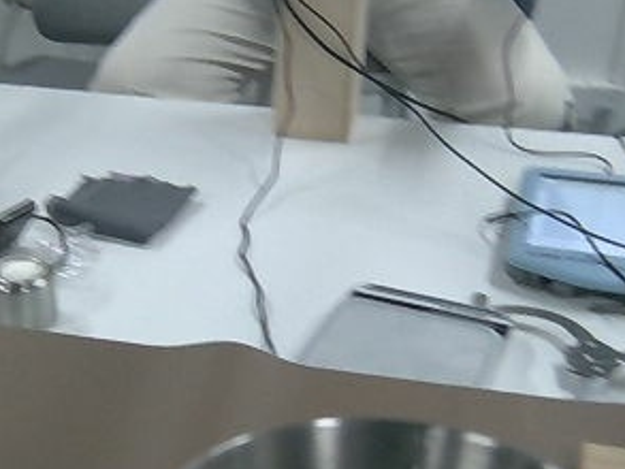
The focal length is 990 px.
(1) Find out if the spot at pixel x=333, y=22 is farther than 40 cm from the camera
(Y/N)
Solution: Y
